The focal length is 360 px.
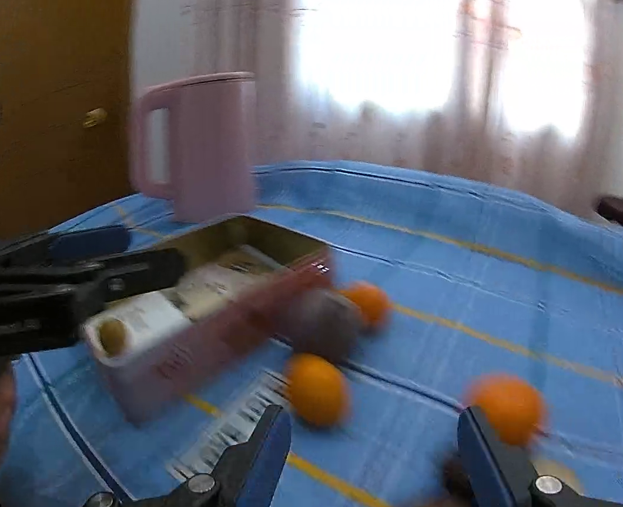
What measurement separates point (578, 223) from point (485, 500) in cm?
39.6

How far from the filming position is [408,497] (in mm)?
139

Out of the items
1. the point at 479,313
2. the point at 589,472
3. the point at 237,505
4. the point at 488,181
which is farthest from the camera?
the point at 488,181

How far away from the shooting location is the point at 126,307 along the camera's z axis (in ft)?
1.011

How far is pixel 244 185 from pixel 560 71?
196.3 centimetres

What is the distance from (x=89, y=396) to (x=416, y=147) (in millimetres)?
1382

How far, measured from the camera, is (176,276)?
0.158 m

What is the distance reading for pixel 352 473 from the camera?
0.508ft

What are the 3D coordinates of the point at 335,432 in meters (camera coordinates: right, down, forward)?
(0.011, 0.097, 0.181)

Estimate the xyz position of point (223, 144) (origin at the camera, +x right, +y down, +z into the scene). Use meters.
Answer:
(-0.127, -0.156, 0.490)

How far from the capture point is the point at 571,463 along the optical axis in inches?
5.33

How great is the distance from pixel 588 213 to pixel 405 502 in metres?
2.551

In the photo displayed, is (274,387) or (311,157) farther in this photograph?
(311,157)

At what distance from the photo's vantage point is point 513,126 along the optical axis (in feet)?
4.880

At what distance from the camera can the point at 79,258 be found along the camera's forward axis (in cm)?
19.4

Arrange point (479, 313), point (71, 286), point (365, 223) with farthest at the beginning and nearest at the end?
1. point (365, 223)
2. point (479, 313)
3. point (71, 286)

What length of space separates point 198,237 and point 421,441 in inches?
11.28

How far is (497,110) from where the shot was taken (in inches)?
54.86

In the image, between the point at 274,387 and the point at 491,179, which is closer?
the point at 274,387

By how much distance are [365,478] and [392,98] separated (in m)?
1.329

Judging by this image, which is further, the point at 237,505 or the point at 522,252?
the point at 522,252

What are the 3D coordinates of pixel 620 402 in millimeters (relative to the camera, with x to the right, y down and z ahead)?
(211, 94, 164)

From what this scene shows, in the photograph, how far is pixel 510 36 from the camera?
4.126ft
